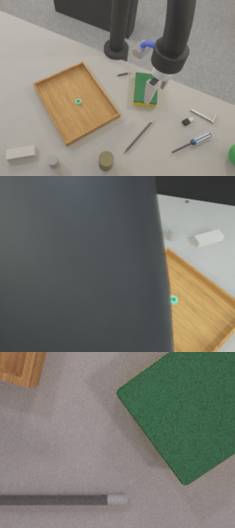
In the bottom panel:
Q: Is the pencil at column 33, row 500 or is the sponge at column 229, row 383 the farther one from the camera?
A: pencil
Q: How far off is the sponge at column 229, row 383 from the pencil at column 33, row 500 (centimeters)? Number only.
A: 15.2
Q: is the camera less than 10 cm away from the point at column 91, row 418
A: No
